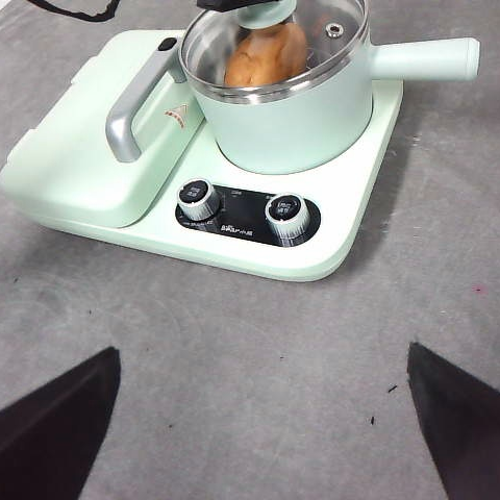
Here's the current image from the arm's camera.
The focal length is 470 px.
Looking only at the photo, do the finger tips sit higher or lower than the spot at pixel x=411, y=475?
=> higher
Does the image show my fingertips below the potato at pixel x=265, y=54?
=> yes
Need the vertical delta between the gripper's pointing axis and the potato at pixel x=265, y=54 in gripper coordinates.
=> 8 centimeters up
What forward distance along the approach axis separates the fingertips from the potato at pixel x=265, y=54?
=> 30 centimeters
